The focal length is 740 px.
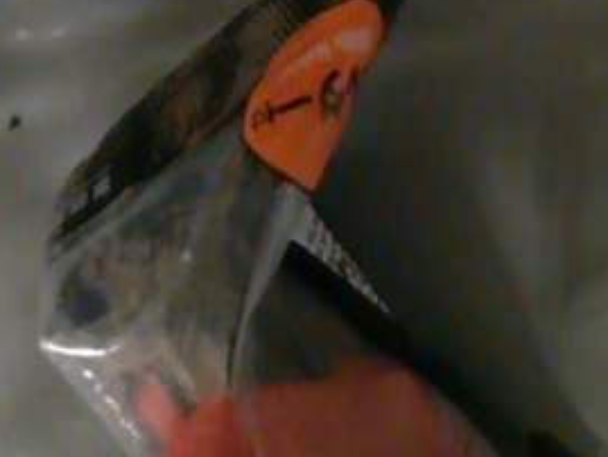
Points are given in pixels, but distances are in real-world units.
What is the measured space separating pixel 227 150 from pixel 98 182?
1.5 centimetres

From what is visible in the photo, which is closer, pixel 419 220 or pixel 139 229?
pixel 139 229

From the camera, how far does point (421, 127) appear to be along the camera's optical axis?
10.7 cm

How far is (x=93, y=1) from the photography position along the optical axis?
4.19 inches

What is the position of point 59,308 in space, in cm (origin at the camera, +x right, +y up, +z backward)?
(-2.4, -0.8, -7.7)

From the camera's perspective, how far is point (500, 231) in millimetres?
108

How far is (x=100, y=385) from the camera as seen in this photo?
0.075m

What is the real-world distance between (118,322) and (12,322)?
50mm

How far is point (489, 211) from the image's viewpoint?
0.108m

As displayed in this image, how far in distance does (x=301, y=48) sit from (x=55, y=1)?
0.149 ft

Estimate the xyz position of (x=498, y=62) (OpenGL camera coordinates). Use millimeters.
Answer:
(28, 24, -104)

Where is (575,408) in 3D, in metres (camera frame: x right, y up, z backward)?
(0.043, -0.028, -0.112)

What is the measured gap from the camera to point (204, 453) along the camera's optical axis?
75mm

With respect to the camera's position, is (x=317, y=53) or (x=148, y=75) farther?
(x=148, y=75)

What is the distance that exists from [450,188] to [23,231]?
6.4 cm

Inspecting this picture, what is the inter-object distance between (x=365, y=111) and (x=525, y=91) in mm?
24

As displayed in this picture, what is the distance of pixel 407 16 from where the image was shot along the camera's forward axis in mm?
104

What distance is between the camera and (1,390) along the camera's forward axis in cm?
11.9

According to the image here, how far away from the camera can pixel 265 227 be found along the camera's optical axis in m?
0.079

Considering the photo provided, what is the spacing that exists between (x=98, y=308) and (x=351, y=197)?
0.045 m
